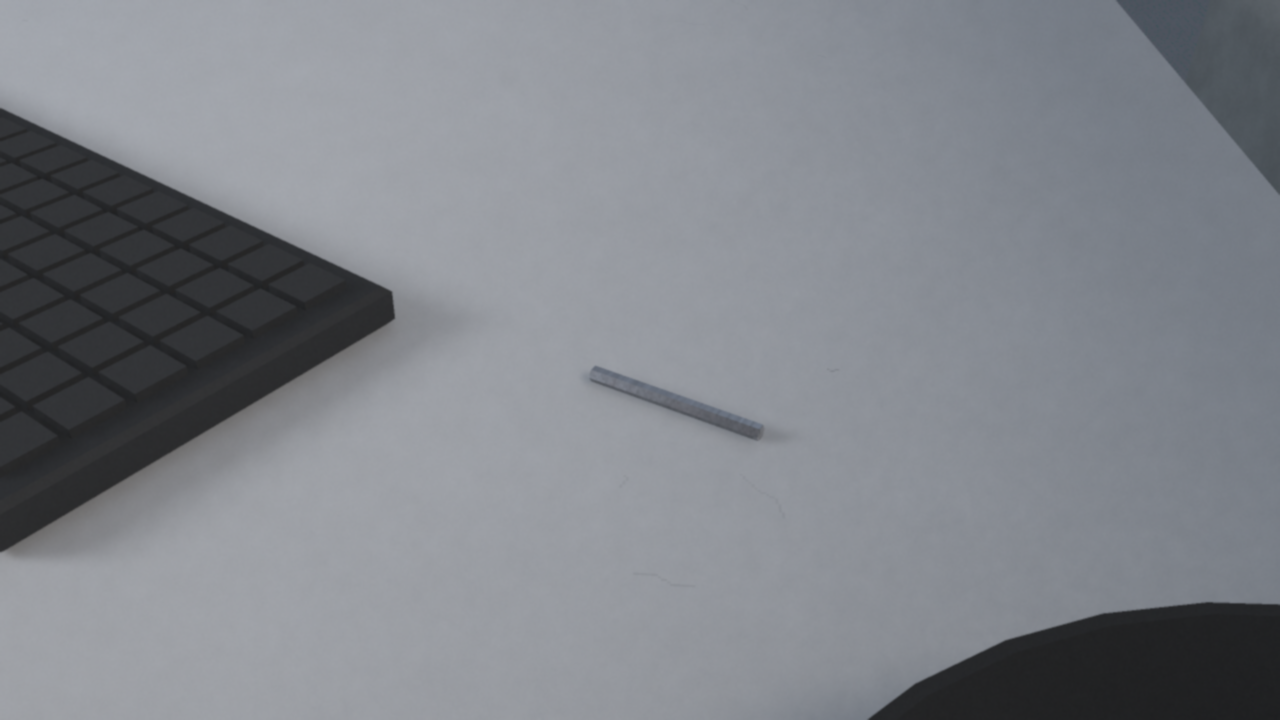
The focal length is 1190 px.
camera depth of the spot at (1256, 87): 86.9 cm.
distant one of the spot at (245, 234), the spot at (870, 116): The spot at (870, 116).
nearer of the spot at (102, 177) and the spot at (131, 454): The spot at (131, 454).
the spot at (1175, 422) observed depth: 34.1 cm.
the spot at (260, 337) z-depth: 33.9 cm.
